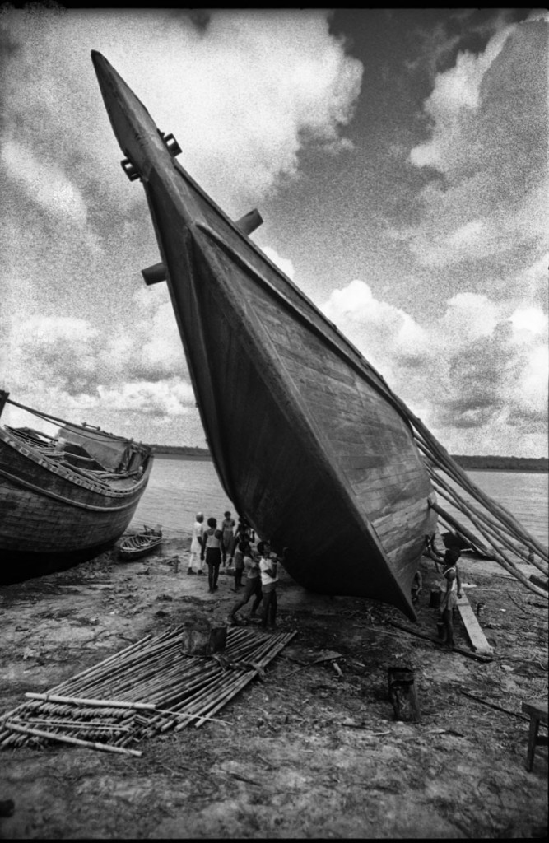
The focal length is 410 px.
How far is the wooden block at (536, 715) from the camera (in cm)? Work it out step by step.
Endpoints: (522, 711), (547, 711)
True size ≈ 22.1 cm
Size in pixels = 547 - 522 = 25 px
Distance = focal length × true size / size in pixels = 410 × 22.1 / 25 = 362.4 cm
